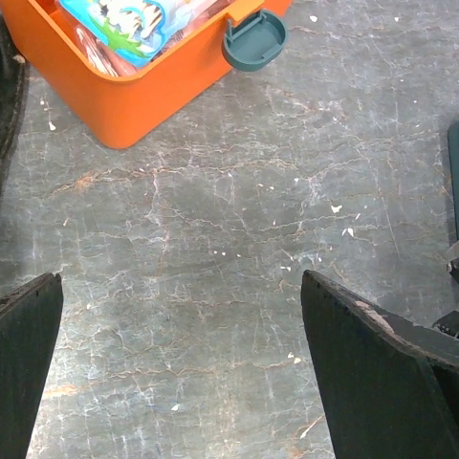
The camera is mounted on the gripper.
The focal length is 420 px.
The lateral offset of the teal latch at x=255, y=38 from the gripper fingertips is 0.052 meters right.
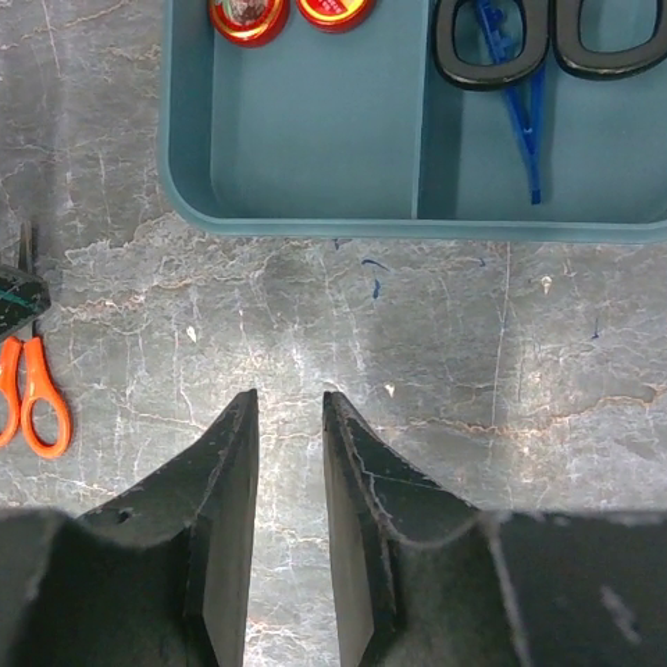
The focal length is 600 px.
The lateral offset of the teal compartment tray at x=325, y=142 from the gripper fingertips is 0.011 meters right.
